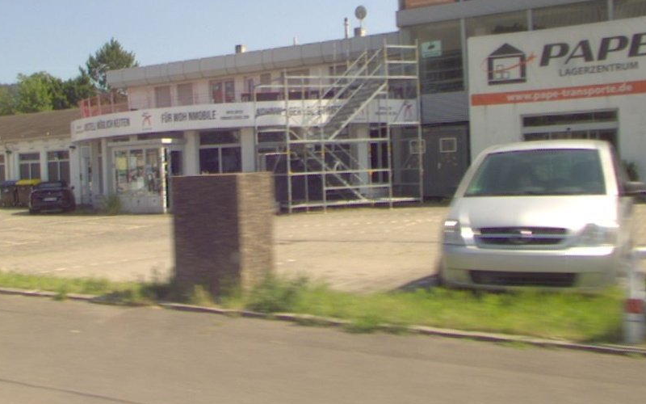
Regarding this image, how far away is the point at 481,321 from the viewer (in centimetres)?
651

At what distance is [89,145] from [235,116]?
1260cm

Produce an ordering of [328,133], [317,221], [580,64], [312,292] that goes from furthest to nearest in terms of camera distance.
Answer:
[580,64] > [328,133] > [317,221] > [312,292]

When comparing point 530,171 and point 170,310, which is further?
point 530,171

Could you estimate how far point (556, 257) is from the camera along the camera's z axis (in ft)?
23.6

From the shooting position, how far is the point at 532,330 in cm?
631

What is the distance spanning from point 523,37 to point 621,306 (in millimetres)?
23937

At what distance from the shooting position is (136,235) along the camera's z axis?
19.9 metres

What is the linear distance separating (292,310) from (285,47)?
97.4 feet

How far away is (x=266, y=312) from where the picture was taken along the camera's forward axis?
696cm

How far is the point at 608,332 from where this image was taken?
611cm

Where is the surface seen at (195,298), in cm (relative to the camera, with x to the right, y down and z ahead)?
(-122, 88, 741)

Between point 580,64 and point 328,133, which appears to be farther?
point 580,64

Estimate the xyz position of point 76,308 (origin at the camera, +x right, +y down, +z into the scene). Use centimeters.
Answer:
(-238, 99, 743)

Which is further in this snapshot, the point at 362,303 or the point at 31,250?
the point at 31,250

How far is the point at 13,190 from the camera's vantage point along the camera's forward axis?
42923mm

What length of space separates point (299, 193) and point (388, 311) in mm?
21711

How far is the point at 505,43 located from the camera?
29.4m

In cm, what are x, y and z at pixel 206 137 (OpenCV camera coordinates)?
(-451, -238, 3014)

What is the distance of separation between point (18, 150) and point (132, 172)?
18.5m

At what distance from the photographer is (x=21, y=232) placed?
71.0 feet

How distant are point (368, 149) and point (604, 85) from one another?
838 centimetres

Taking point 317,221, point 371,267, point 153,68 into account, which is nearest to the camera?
point 371,267
